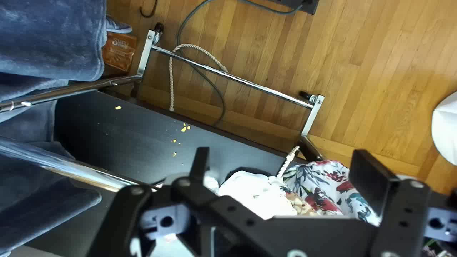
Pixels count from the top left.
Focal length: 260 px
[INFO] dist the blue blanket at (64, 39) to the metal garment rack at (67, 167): 22.1 centimeters
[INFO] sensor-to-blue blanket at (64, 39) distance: 40.9 centimeters
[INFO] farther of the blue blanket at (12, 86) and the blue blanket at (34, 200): the blue blanket at (34, 200)
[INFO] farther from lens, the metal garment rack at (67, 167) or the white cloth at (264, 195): the white cloth
